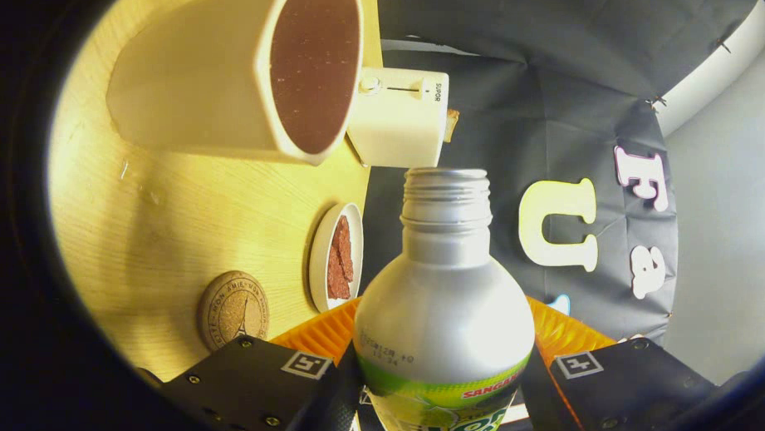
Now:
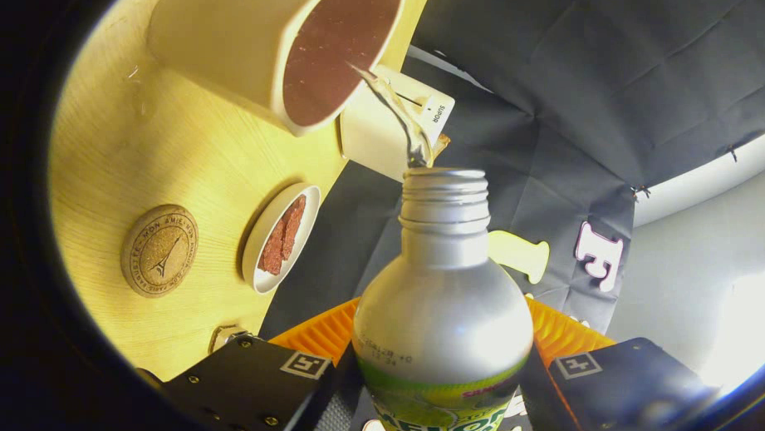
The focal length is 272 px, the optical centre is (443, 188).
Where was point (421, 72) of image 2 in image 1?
[404, 60]
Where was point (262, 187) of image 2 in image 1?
[301, 223]
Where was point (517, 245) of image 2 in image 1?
[560, 189]
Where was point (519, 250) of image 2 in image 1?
[564, 194]
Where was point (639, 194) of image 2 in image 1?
[655, 105]
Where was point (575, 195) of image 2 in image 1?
[596, 124]
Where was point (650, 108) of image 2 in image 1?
[632, 23]
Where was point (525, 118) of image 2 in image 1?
[520, 67]
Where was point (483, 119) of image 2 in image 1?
[481, 82]
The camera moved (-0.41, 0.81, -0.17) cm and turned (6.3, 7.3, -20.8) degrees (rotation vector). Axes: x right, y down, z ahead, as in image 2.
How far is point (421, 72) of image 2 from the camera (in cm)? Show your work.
In image 1: (404, 60)
Lens distortion: too large to triangulate
Estimated depth ≈ 83.9 cm
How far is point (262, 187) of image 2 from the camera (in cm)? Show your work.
In image 1: (301, 223)
Lens distortion: too large to triangulate
Estimated depth ≈ 24.5 cm
